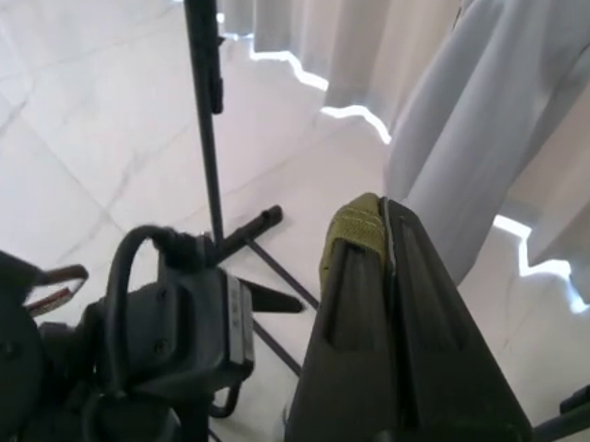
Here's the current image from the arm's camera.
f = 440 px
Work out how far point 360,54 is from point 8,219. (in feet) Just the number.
3.4

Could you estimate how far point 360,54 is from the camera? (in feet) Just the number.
4.4

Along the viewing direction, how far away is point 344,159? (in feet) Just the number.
4.5

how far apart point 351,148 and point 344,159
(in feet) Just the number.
0.2

